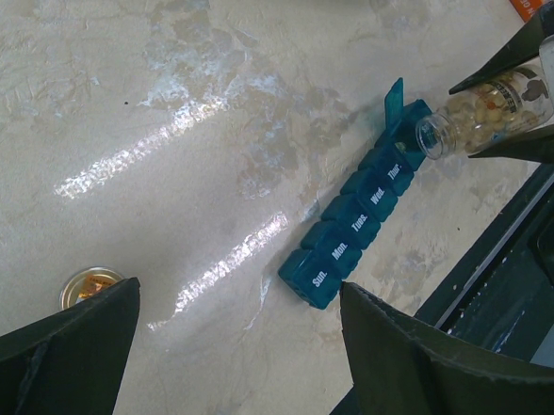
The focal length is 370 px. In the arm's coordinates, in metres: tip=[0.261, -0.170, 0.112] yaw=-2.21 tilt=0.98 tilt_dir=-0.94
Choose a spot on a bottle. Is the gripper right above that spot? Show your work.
Bottle: pixel (509, 105)
Where the gripper would land: (180, 276)
Error right in the picture ≈ 0.221 m
Error up in the picture ≈ 0.123 m
Picture right, in the arm's axes = (cos(yaw), sin(yaw)) = (cos(-2.21), sin(-2.21)) = (-0.597, -0.803)
Picture up, in the arm's axes = (-sin(yaw), cos(yaw)) = (0.803, -0.597)
Move = error right * picture right + error up * picture up = 0.221 * (-0.597, -0.803) + 0.123 * (0.803, -0.597) = (-0.033, -0.251) m
Target = tip + move = (0.261, -0.170) + (-0.033, -0.251) = (0.228, -0.421) m
Distance to move = sqrt((-0.033)^2 + (-0.251)^2) = 0.253 m
Lined up (within 0.02 m)? 0.253 >= 0.02, so no
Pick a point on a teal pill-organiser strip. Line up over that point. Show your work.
Teal pill-organiser strip: pixel (316, 268)
Where the gripper would land: (180, 276)
Error right in the picture ≈ 0.091 m
Error up in the picture ≈ 0.004 m
Picture right, in the arm's axes = (cos(yaw), sin(yaw)) = (cos(-2.21), sin(-2.21)) = (-0.597, -0.803)
Picture up, in the arm's axes = (-sin(yaw), cos(yaw)) = (0.803, -0.597)
Move = error right * picture right + error up * picture up = 0.091 * (-0.597, -0.803) + 0.004 * (0.803, -0.597) = (-0.051, -0.075) m
Target = tip + move = (0.261, -0.170) + (-0.051, -0.075) = (0.210, -0.245) m
Distance to move = sqrt((-0.051)^2 + (-0.075)^2) = 0.091 m
Lined up to begin with (within 0.02 m)? 0.091 >= 0.02, so no
